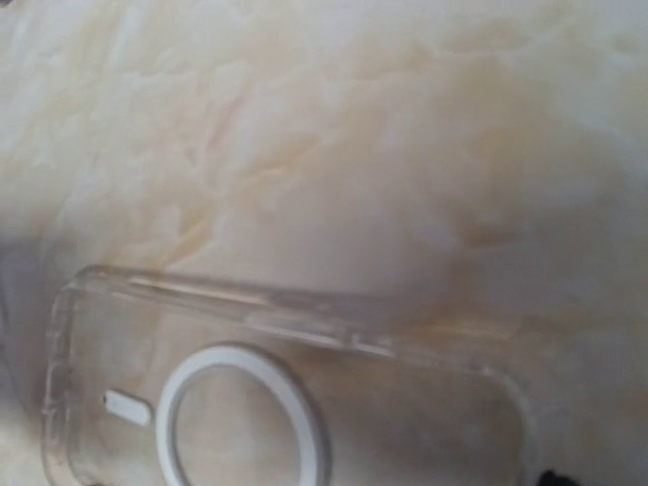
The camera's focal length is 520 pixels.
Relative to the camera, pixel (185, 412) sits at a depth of 140 mm.
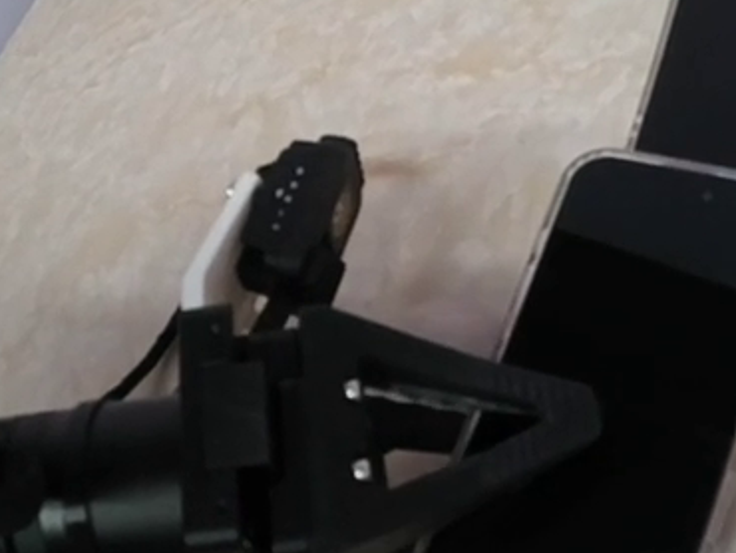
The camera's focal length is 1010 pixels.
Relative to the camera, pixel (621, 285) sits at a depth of 299 mm.
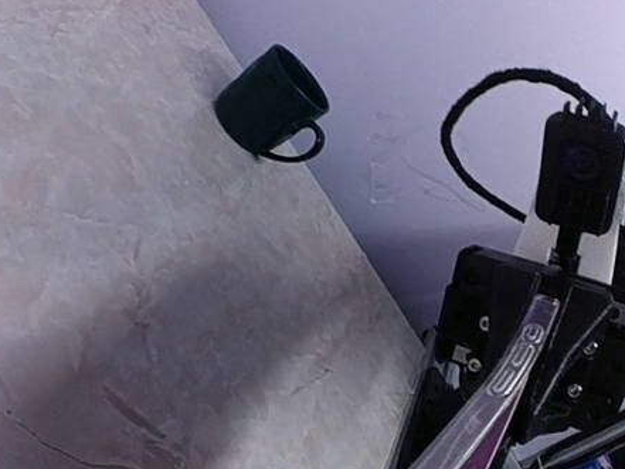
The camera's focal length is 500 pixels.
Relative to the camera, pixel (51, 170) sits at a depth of 269 mm.
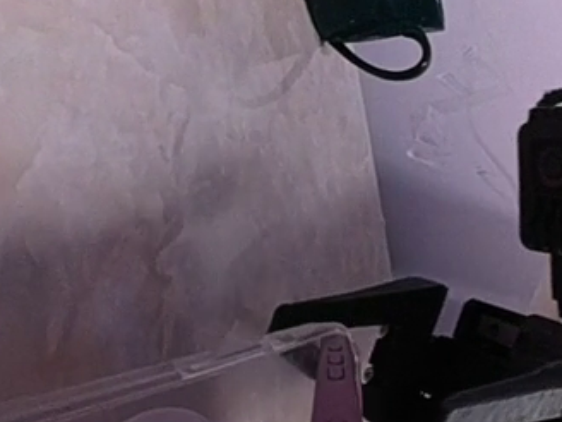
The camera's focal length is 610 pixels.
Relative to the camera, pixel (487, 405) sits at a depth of 127 mm.
